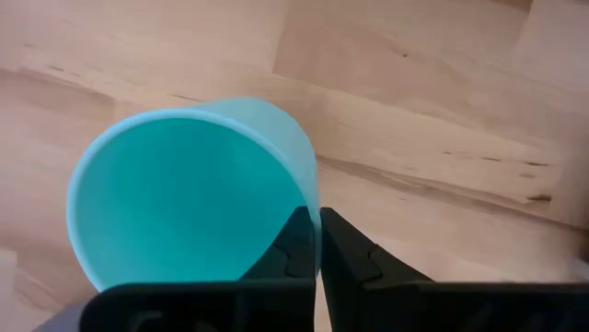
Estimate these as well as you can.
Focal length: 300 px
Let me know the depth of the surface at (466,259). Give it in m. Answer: Roughly 0.221 metres
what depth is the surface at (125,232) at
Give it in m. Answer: Roughly 0.115 metres
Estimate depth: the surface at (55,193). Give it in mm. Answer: Roughly 227 millimetres
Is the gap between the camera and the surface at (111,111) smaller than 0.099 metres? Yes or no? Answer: No
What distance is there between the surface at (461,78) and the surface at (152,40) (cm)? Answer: Roughly 21.3 centimetres
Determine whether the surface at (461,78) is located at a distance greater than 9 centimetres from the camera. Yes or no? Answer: Yes
